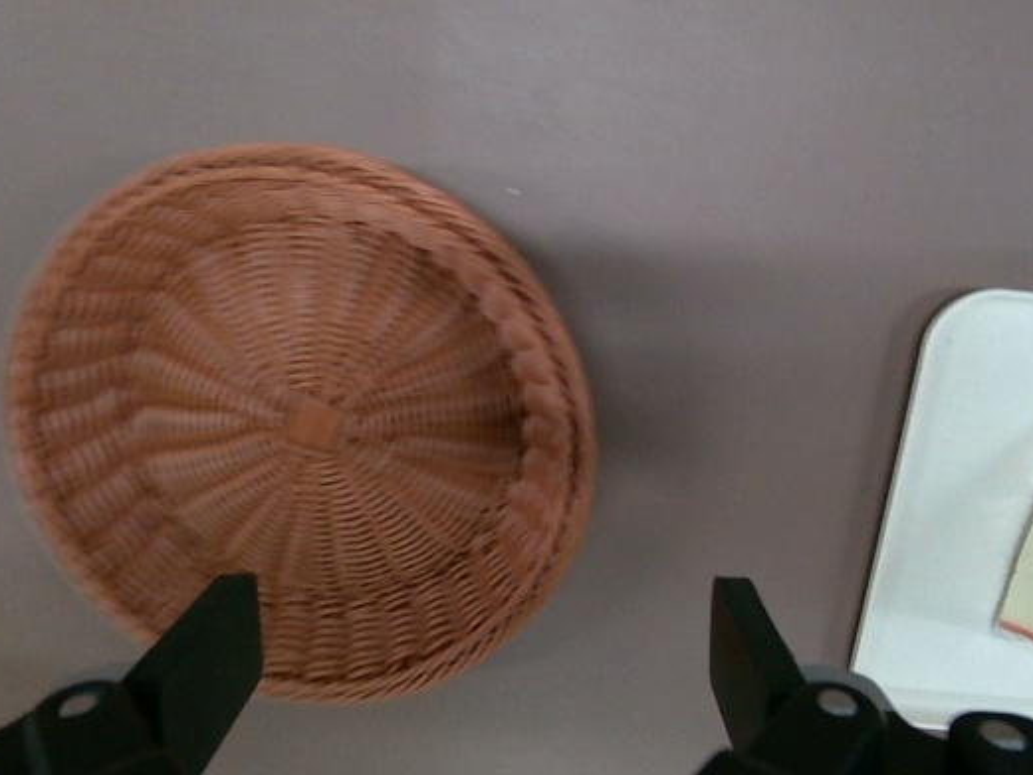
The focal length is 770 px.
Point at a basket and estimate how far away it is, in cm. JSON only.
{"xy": [290, 371], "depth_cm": 41.2}
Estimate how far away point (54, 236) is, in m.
0.409
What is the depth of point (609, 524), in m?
0.440
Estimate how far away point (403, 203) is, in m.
0.340
